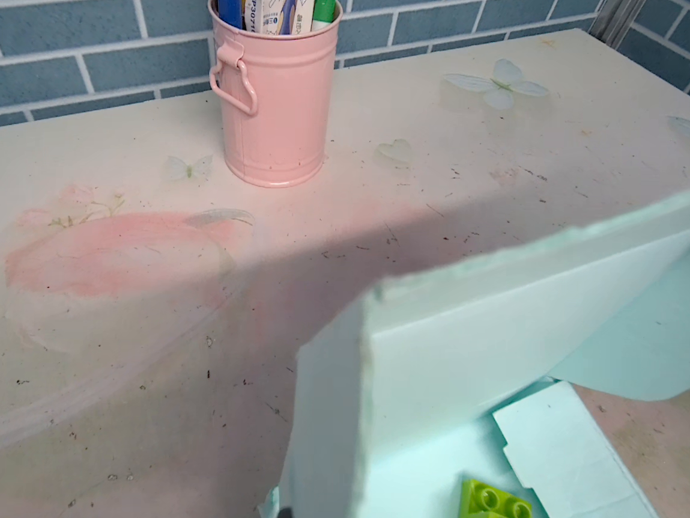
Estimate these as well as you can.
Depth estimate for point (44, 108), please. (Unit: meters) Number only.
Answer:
0.389
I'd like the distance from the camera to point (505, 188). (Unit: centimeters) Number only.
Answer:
40.1
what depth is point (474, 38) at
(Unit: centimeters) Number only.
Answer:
59.3
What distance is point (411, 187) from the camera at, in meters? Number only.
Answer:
0.386
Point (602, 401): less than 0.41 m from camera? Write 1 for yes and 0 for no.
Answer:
1
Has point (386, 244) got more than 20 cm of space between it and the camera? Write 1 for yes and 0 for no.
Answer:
1
